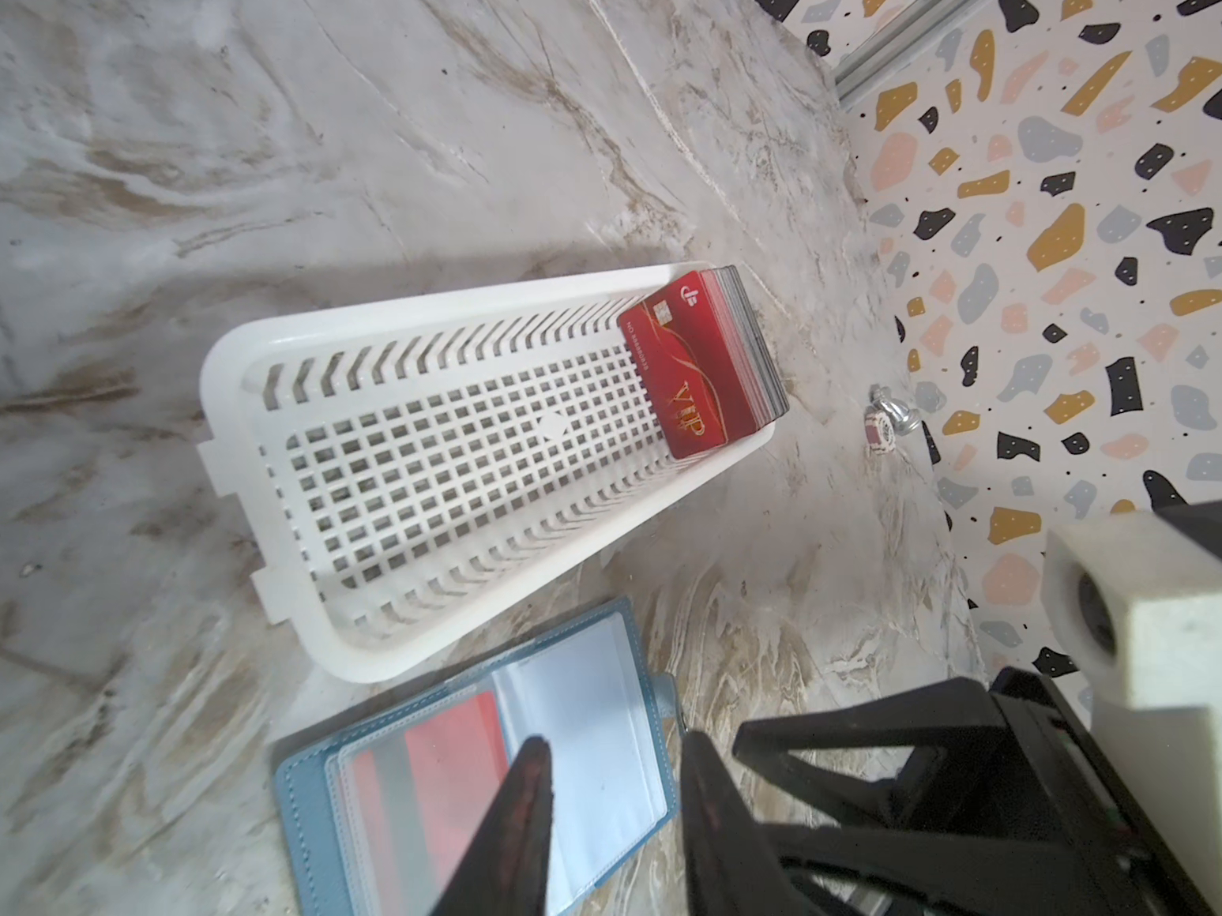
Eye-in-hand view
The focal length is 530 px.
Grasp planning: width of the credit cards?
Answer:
72 mm
